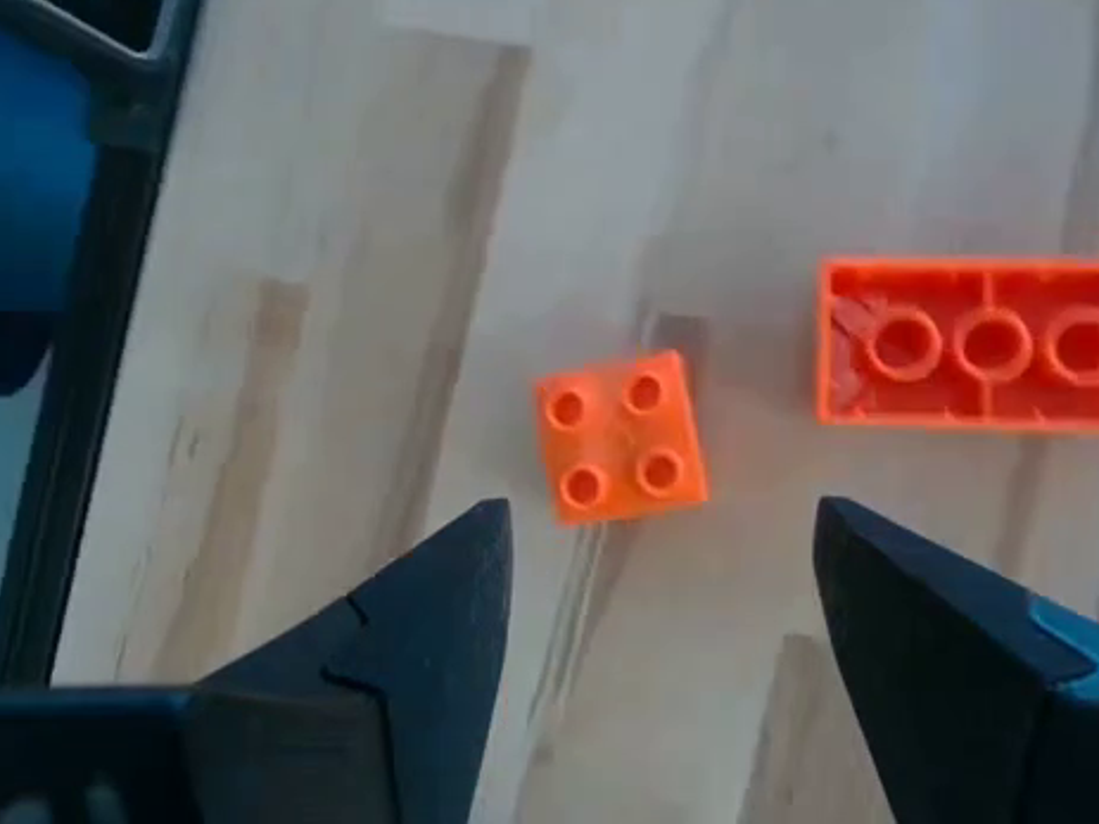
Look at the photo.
1. Depth to the small square orange block at (623, 435), please. Answer in cm.
15.8
2. How wide should I open the fingers to get around the small square orange block at (623, 435)? Answer in cm.
3.2
3. What's the depth of the longer orange-red block at (1005, 345) in this frame? Answer in cm.
14.5
